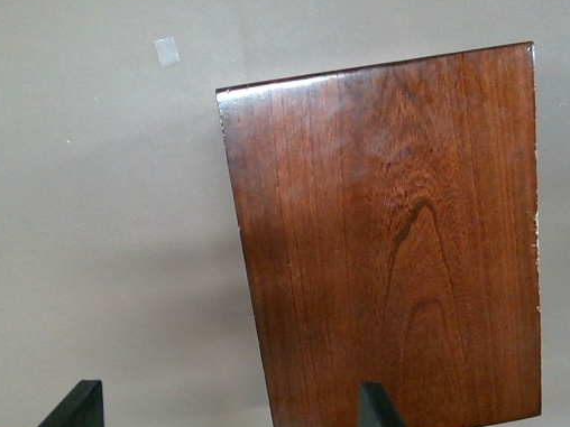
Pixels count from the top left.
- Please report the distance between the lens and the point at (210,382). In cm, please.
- 60.6 centimeters
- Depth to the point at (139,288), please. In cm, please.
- 57.3 centimeters
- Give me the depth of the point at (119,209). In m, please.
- 0.553 meters
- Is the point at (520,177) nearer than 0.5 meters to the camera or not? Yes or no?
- yes
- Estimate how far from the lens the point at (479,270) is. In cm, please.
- 39.1 centimeters
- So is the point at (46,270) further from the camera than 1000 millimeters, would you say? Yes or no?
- no
